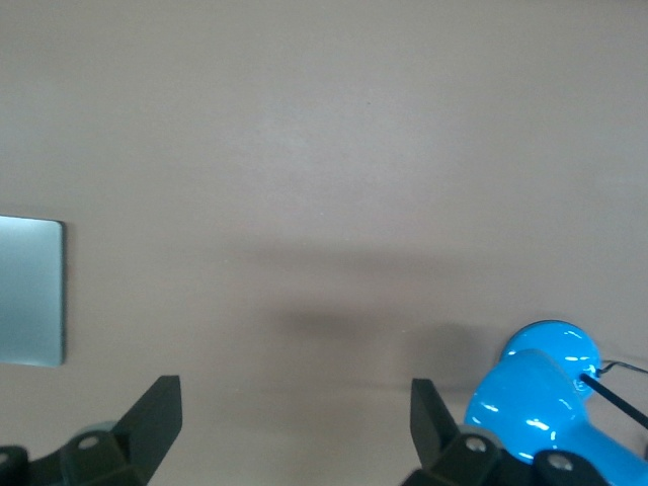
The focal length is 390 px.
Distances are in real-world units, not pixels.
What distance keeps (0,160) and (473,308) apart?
683 mm

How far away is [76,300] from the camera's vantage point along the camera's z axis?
554 millimetres

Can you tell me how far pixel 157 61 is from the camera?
51.2 cm

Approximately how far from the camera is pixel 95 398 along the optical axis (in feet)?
1.878

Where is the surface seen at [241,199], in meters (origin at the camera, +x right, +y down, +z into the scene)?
(-0.116, -0.061, 0.533)

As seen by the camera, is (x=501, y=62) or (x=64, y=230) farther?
(x=64, y=230)

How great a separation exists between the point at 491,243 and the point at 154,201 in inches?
18.34

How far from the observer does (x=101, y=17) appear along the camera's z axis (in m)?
0.506

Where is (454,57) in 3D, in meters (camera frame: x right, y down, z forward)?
(0.166, -0.244, 0.506)

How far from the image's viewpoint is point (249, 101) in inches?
20.35

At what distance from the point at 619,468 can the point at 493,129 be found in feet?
1.295

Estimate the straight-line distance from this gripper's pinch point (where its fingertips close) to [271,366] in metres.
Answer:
0.420

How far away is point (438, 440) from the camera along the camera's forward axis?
0.372ft

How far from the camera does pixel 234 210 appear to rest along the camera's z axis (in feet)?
1.754

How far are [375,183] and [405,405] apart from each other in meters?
0.323

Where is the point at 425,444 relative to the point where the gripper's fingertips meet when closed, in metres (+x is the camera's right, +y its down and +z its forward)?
(0.043, 0.006, -0.036)

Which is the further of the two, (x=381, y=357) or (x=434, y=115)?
(x=381, y=357)

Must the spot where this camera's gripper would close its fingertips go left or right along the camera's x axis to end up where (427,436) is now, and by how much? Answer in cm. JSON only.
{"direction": "right", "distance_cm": 4.3}

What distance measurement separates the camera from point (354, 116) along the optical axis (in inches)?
20.37

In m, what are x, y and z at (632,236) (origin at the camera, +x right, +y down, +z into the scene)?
(0.421, -0.011, 0.534)

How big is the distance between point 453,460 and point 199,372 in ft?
1.737

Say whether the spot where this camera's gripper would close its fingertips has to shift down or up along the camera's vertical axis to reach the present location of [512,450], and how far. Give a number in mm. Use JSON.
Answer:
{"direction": "down", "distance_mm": 112}

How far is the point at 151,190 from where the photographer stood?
1.748 ft

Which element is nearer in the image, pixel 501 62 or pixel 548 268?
pixel 501 62

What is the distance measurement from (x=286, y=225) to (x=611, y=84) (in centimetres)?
46.6
